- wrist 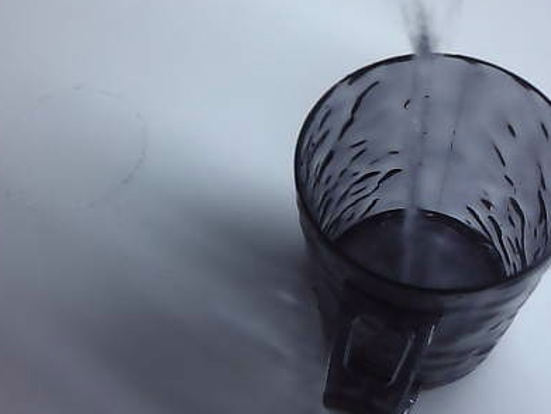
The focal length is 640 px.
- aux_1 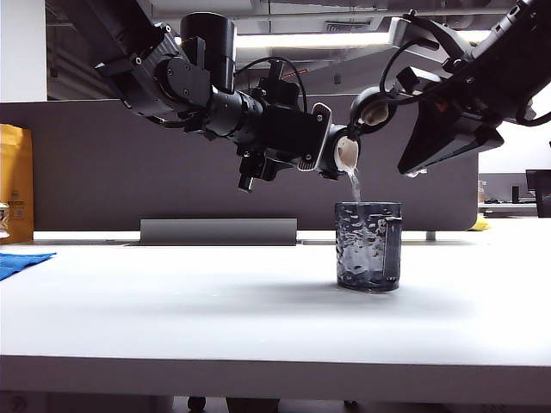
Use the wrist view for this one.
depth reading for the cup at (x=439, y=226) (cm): 25.2
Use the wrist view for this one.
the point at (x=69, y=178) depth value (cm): 30.0
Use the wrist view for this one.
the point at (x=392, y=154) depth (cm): 22.3
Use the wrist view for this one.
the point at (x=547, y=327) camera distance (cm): 23.9
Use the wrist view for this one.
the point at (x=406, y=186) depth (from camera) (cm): 24.3
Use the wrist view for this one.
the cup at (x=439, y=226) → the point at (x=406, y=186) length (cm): 2.3
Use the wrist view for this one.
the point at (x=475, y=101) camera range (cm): 19.4
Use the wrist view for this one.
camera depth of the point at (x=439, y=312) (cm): 16.0
